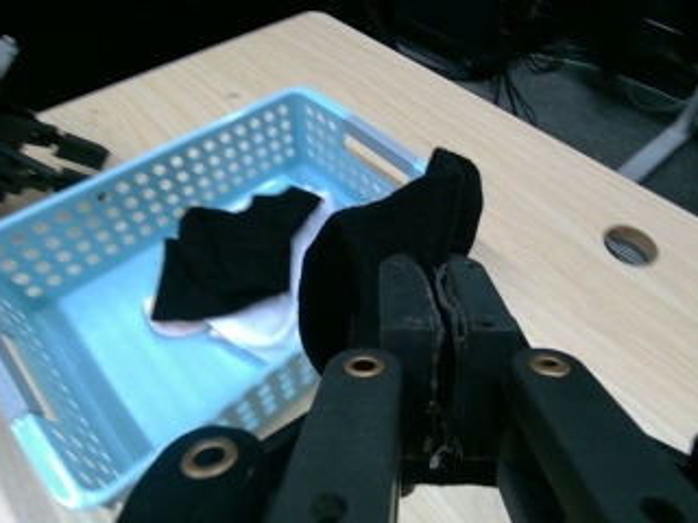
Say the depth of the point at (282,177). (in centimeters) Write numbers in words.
forty-seven centimetres
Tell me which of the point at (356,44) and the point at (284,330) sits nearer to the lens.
the point at (284,330)
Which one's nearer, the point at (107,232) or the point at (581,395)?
the point at (581,395)
